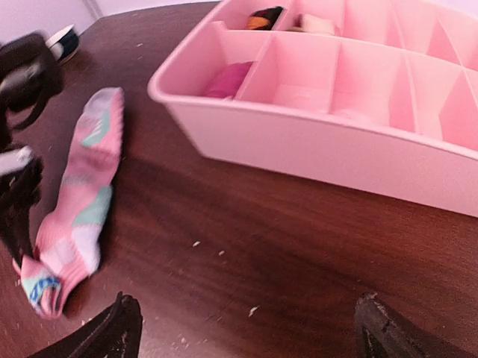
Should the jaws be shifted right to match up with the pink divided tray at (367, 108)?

Yes.

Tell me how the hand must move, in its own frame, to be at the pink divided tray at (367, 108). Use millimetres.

Right: 119 millimetres / up: 60 millimetres / forward: 165 millimetres.

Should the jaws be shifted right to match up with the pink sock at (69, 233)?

No.

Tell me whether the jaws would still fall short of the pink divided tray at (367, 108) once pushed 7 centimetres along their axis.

Yes.

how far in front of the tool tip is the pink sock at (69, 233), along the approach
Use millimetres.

98 millimetres.

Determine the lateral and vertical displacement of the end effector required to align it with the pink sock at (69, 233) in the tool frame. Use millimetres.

Left: 168 millimetres / down: 42 millimetres.

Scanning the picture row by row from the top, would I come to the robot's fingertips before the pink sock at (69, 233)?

No.

